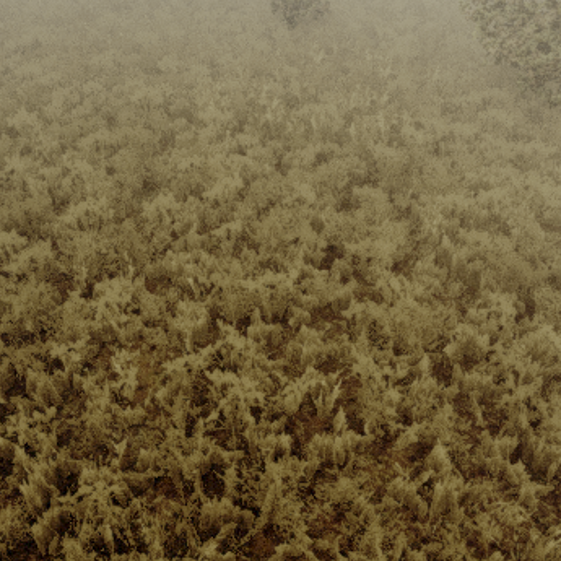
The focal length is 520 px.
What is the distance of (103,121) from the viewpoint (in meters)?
9.52

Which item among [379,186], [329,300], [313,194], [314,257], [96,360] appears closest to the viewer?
[96,360]

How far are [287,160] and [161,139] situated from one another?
8.64 feet

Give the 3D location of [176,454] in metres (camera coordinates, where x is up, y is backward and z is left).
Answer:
(-1.41, -4.56, 0.89)

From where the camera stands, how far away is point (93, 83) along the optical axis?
10408mm

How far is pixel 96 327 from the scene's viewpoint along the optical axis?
224 inches

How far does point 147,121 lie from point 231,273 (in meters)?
4.85

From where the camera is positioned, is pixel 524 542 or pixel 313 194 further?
pixel 313 194

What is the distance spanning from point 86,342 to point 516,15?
9175mm

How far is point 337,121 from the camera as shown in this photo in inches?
360

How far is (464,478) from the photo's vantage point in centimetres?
498

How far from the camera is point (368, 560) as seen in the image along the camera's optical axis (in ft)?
13.7

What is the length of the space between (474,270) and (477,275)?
0.07 meters

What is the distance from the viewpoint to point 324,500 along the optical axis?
4561 mm

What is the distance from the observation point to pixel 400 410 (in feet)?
17.6

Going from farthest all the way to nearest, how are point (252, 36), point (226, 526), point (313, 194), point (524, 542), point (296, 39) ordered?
point (252, 36), point (296, 39), point (313, 194), point (524, 542), point (226, 526)

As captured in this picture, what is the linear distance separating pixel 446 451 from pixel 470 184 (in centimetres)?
480

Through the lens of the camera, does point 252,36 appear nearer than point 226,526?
No

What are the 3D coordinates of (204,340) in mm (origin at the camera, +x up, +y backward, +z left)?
(-629, -5981, 885)

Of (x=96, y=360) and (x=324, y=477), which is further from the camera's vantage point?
(x=96, y=360)

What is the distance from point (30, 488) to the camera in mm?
4387

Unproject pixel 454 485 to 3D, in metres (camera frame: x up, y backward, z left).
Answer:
(-1.55, -4.51, -1.34)

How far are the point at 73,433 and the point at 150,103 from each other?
6900mm
